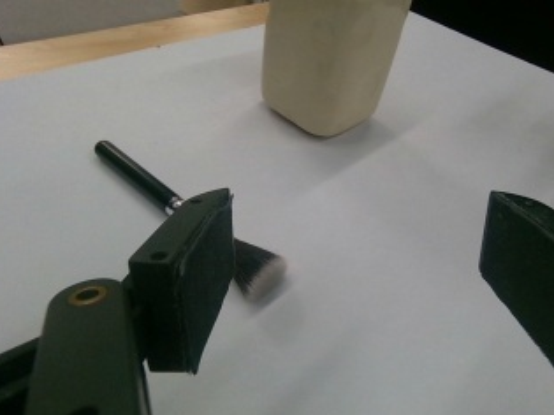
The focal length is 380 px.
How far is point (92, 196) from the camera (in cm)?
22.3
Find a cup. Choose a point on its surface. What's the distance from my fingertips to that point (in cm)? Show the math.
Where the fingertips would meet: pixel (354, 218), depth: about 11.2 cm
Cup: pixel (331, 60), depth: about 25.1 cm
Ahead = object depth - fingertip depth = 25.1 - 11.2 = 13.9 cm
Right of the fingertips: about -0.2 cm
Down from the fingertips: about -10.1 cm
Straight-line distance = sqrt(ahead^2 + right^2 + down^2) = sqrt(13.9^2 + (-0.2)^2 + (-10.1)^2) = 17.2 cm
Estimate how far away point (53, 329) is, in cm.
6.0
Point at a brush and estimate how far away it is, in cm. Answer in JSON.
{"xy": [139, 183], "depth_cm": 22.5}
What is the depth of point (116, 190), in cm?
22.9
